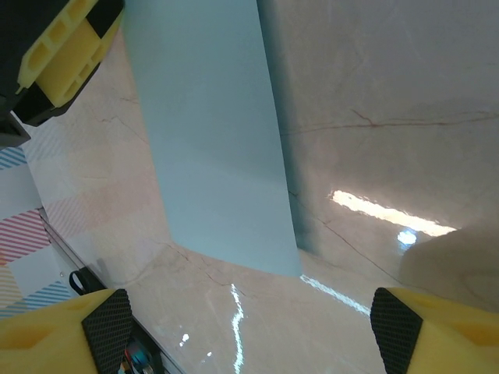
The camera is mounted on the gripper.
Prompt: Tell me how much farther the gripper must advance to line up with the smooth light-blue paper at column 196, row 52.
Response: 6.9 cm

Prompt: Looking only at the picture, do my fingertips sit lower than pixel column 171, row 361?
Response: no

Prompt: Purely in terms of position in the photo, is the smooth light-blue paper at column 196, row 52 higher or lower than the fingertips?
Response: higher

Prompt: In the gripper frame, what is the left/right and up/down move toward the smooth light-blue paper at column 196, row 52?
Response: left 2.2 cm; up 6.7 cm

